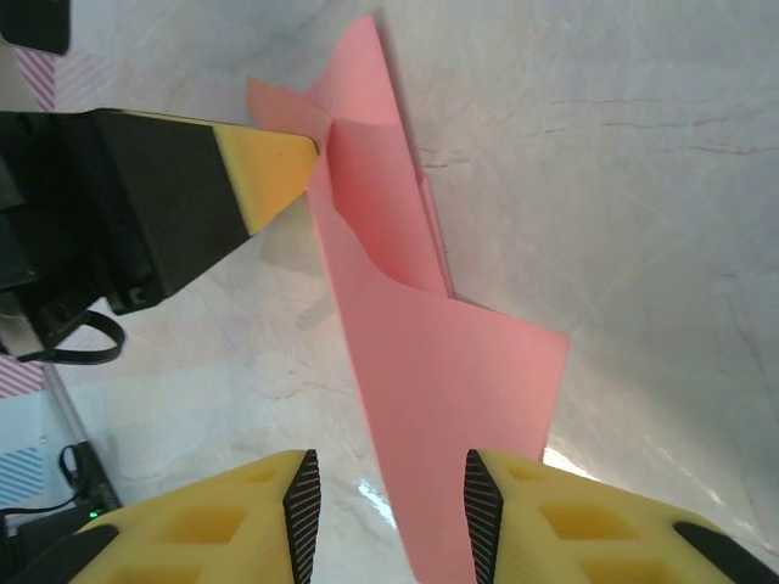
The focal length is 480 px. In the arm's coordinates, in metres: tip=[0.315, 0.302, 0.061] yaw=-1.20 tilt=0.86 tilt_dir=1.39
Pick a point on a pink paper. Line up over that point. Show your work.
Pink paper: pixel (455, 376)
Spot straight below the gripper: (521, 416)
Error right in the picture ≈ -0.022 m
Error up in the picture ≈ 0.007 m
Picture right, in the arm's axes = (cos(yaw), sin(yaw)) = (cos(-1.20), sin(-1.20)) = (0.362, -0.932)
Picture up, in the arm's axes = (-sin(yaw), cos(yaw)) = (0.932, 0.362)
Move = error right × picture right + error up × picture up = -0.022 × (0.362, -0.932) + 0.007 × (0.932, 0.362) = (-0.001, 0.023) m
New position = tip + move = (0.315, 0.302) + (-0.001, 0.023) = (0.314, 0.325) m
Distance to move = √((-0.001)² + 0.023²) = 0.023 m
Lined up before moving (within 0.02 m)? 0.023 ≥ 0.02, so no
